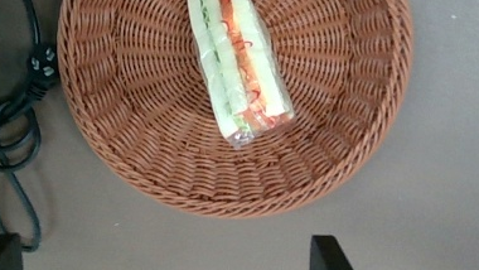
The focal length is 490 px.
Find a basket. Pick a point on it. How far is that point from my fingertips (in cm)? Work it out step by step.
Where the fingertips would meet: at (170, 241), depth ≈ 16.3 cm
Basket: at (126, 27), depth ≈ 44.7 cm
Forward = object depth − fingertip depth = 44.7 − 16.3 = 28.4 cm
Right of the fingertips ≈ -6.1 cm
Down from the fingertips ≈ -10.5 cm
Total distance = √(forward² + right² + down²) = √(28.4² + (-6.1)² + (-10.5)²) = 30.9 cm
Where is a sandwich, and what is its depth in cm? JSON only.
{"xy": [236, 56], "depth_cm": 36.2}
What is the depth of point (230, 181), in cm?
45.4
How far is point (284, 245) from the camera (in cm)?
50.0
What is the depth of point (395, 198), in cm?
48.0
